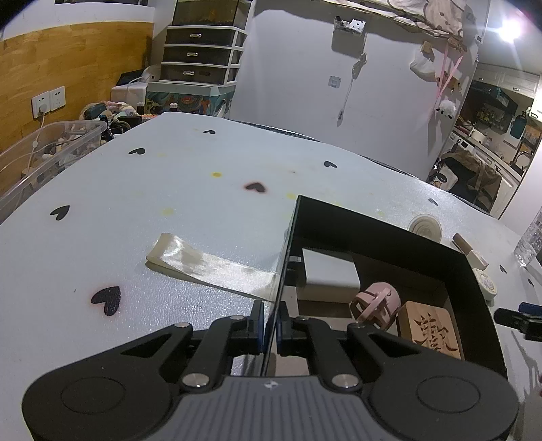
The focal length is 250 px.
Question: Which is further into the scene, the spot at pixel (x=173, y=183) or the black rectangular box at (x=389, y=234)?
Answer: spot at pixel (x=173, y=183)

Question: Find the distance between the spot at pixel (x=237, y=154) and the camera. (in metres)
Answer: 0.415

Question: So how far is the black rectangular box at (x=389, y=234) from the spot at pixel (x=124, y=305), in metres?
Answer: 0.243

